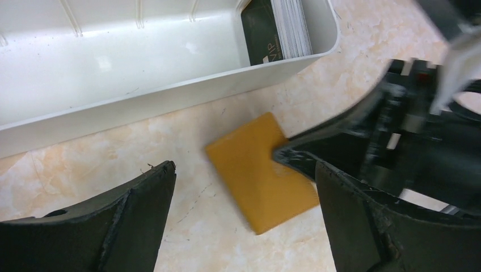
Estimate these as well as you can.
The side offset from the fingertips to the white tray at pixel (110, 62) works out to 12.8 centimetres left.
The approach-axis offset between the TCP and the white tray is 12.2 centimetres.
